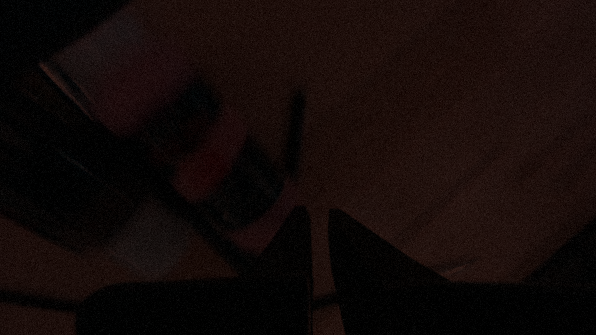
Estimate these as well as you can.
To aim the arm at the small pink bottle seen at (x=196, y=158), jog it 4.1 cm left and 2.7 cm up.
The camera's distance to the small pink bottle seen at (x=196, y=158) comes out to 9.1 cm.
